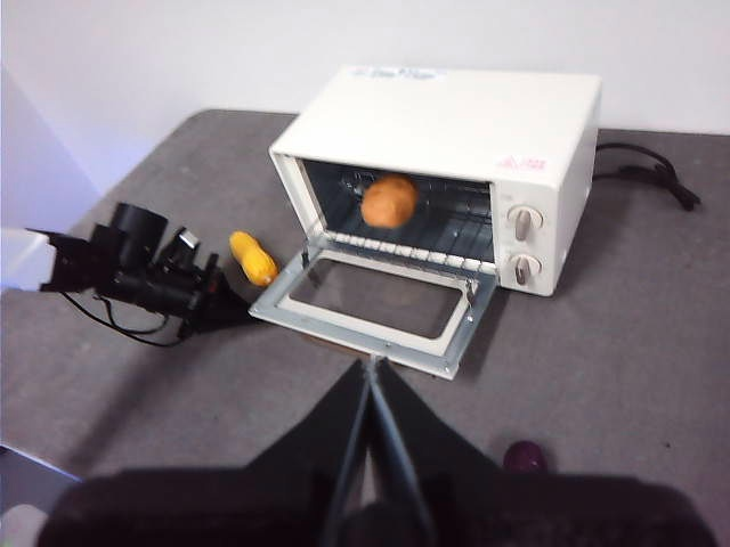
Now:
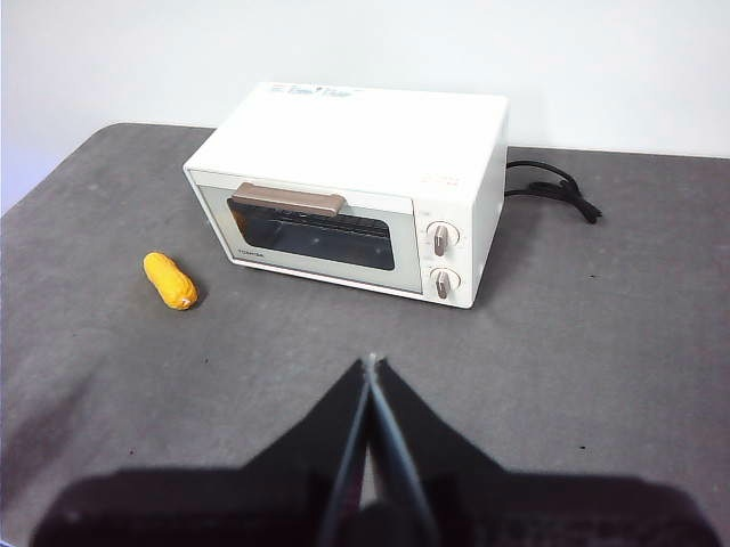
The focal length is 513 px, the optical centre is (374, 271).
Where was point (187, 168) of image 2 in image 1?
[272, 151]
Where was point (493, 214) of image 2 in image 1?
[579, 199]
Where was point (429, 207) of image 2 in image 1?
[511, 191]
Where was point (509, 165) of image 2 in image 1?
[599, 148]
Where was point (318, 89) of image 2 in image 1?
[401, 72]
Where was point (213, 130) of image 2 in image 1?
[297, 115]
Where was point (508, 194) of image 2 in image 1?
[596, 178]
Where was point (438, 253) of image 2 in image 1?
[519, 238]
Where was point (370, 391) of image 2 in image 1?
on the gripper
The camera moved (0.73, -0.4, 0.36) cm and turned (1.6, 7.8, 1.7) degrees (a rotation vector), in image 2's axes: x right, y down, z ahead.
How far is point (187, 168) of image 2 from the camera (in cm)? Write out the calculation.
Same point in image 1: (272, 151)
Lens distortion: small
Without the rotation = (272, 151) rotated by (-1.6, -7.8, -1.7) degrees = (194, 166)
Shift in x = 194 − 187 = 7 px, too small to triangulate
Estimated depth ≈ 62.2 cm
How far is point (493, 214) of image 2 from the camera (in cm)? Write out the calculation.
Same point in image 1: (579, 199)
Lens distortion: small
Without the rotation = (579, 199) rotated by (-1.6, -7.8, -1.7) degrees = (499, 212)
Shift in x = 499 − 493 = 6 px, too small to triangulate
Estimated depth ≈ 66.7 cm
